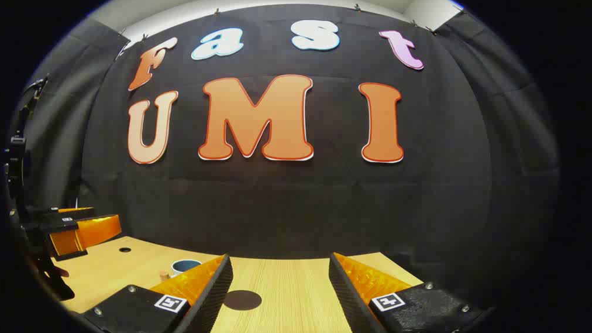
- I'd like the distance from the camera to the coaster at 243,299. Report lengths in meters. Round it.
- approx. 0.30 meters
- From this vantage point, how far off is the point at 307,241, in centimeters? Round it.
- approx. 54 centimeters
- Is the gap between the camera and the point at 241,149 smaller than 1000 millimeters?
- yes
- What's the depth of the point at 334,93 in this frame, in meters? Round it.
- approx. 0.53 meters
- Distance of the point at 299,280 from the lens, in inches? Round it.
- approx. 16 inches
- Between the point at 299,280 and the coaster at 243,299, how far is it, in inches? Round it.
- approx. 7 inches
